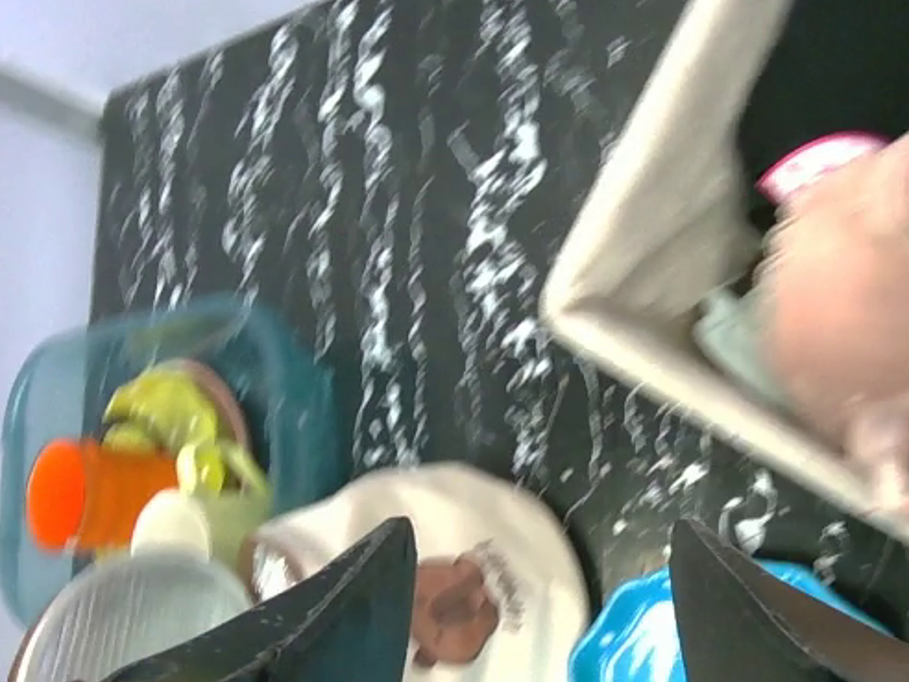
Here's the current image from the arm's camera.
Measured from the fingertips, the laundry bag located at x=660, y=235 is 18 cm away.
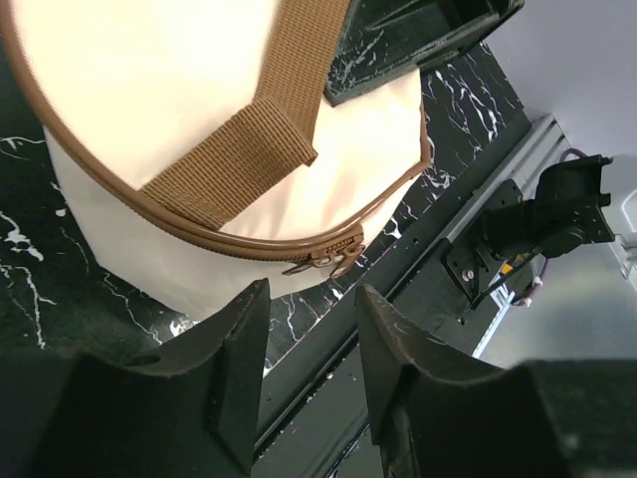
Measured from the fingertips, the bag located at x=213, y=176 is 6 cm away.
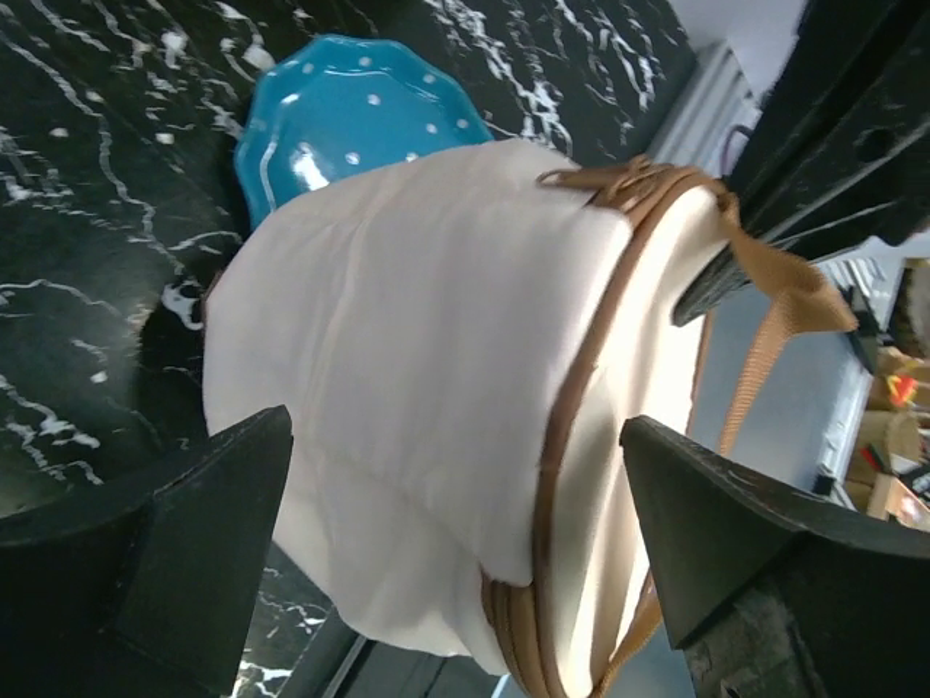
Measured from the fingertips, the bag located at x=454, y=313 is 3 cm away.
